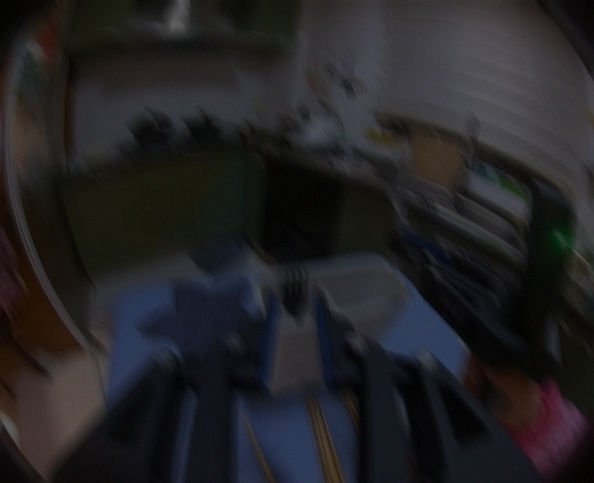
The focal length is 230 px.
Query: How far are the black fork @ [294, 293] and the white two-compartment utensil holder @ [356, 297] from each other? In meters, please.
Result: Approximately 0.080m.
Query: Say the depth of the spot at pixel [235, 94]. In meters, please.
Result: That's 1.696m.
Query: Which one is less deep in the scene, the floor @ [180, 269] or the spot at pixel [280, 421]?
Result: the spot at pixel [280, 421]
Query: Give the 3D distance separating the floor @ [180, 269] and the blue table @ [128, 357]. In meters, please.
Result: I get 1.376m.
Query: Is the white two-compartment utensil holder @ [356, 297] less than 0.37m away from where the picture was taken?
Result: Yes.
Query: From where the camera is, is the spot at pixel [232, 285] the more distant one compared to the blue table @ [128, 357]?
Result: Yes.
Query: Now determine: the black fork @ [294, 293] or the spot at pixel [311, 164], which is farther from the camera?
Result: That would be the spot at pixel [311, 164].
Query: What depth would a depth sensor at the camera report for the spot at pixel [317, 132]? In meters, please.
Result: It's about 1.290m away.
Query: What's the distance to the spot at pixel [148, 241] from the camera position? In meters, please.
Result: The spot at pixel [148, 241] sits about 1.331m away.
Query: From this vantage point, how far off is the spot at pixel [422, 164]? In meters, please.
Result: I'd say 1.072m.
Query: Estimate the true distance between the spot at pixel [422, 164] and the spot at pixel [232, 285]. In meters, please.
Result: I'd say 1.176m.
